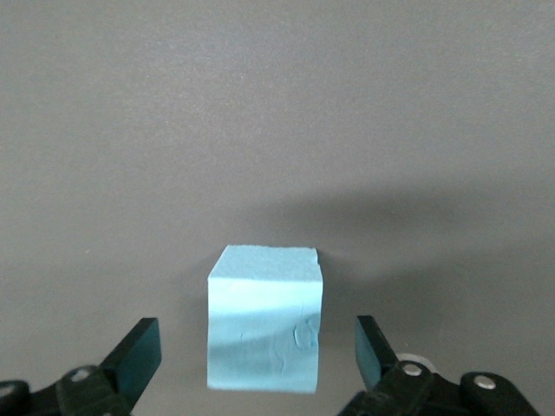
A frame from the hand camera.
Please tell me the depth of the blue block at (266, 319) as seen from the camera. A rough figure will do.

16 cm

Please tell me the depth of the spot at pixel (418, 189) as seen from the camera. A rough figure will do.

21 cm

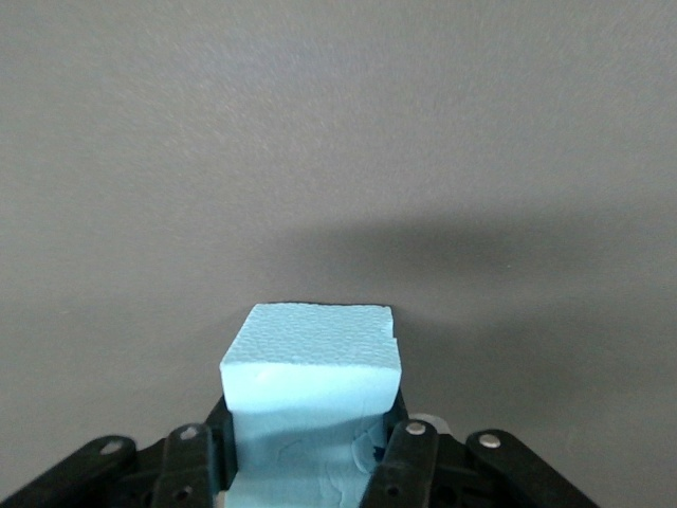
Please tell me the depth of the spot at pixel (240, 342) as seen from the camera. A rough figure will do.

14 cm

Please tell me the depth of the blue block at (309, 360) as seen from the camera. A rough figure will do.

13 cm

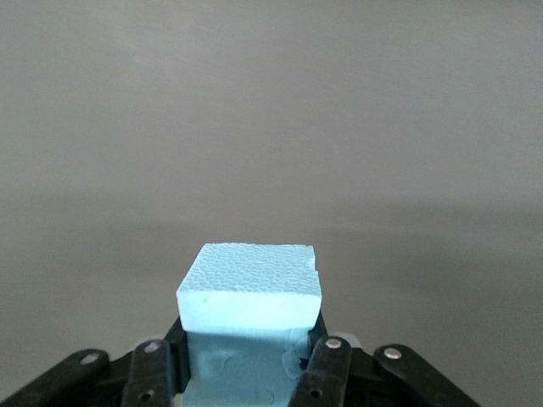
Please tell me the depth of the sky-blue block at (249, 288) as seen from the camera. A rough figure will do.

13 cm

Please tell me the depth of the spot at pixel (411, 339) as seen from the camera. A rough figure will do.

46 cm

